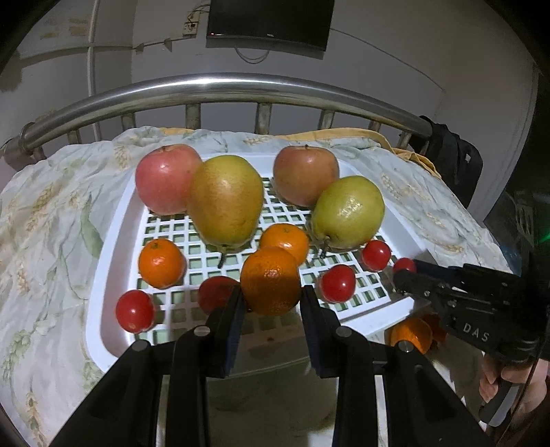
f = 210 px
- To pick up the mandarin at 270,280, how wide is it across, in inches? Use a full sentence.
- The breadth of the mandarin at 270,280 is about 1.2in.
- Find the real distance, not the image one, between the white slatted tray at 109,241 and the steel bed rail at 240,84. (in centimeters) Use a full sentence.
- The distance of the white slatted tray at 109,241 from the steel bed rail at 240,84 is about 33.3cm.
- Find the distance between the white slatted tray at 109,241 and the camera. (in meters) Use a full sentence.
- From the lens, the white slatted tray at 109,241 is about 0.142m away.
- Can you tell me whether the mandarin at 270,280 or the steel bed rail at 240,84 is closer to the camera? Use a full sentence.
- For the mandarin at 270,280 versus the steel bed rail at 240,84, closer to the camera is the mandarin.
